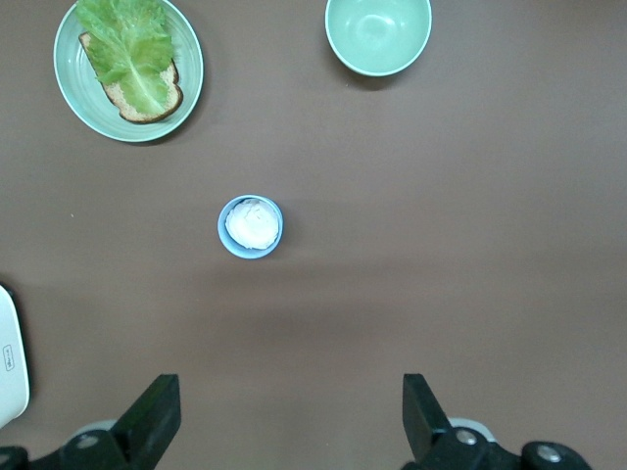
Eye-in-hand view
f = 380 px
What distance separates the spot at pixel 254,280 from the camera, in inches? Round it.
23 in
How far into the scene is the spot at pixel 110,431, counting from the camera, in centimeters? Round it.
11 cm
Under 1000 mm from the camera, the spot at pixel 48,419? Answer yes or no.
Yes
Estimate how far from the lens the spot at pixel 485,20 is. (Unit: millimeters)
524 mm
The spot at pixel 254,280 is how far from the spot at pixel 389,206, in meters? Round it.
0.23 m
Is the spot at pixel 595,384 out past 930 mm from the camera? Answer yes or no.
No
